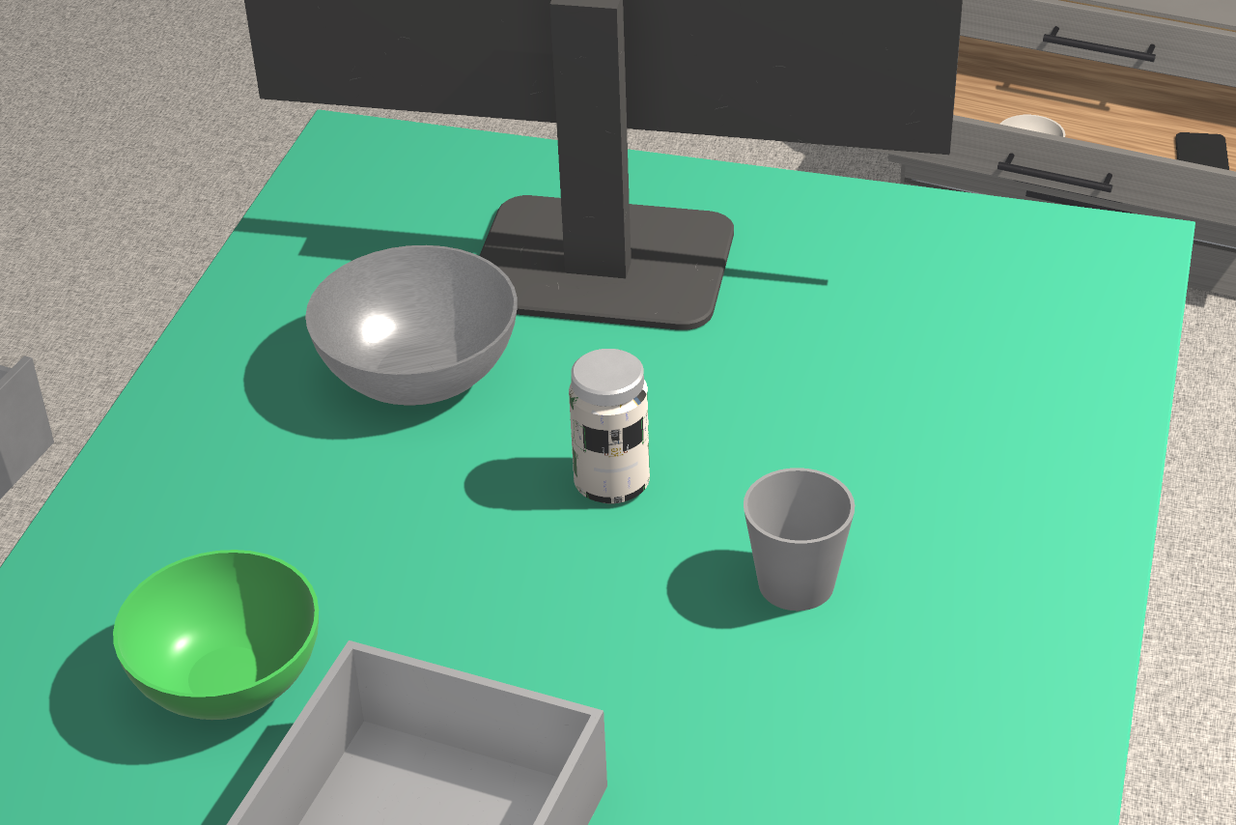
Operator: The bowl at pixel (412, 322) is how far from the camera? Answer in m.
Robot: roughly 1.88 m
Operator: Point (286, 96) is how far from the camera? Answer in m.
Robot: roughly 1.90 m
Operator: The jar at pixel (609, 426) is how far from the camera? Answer in m.
Robot: roughly 1.66 m
Operator: The monitor at pixel (614, 88) is how far from the camera? Answer in m.
Robot: roughly 1.80 m
Operator: Point (511, 213) is how far from the camera? Answer in m.
Robot: roughly 2.01 m
